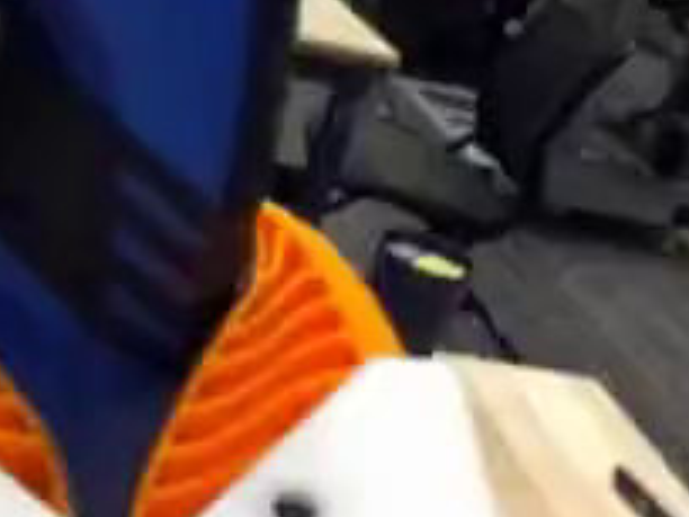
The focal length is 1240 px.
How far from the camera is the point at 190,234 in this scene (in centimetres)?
16.9

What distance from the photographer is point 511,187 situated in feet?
11.132

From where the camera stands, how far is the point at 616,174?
509.6cm

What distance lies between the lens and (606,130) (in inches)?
212.54

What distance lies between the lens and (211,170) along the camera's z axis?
0.167 meters

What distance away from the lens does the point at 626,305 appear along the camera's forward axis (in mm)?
4219

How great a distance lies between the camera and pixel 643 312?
4.203 metres

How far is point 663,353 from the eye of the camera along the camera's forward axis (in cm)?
393.8
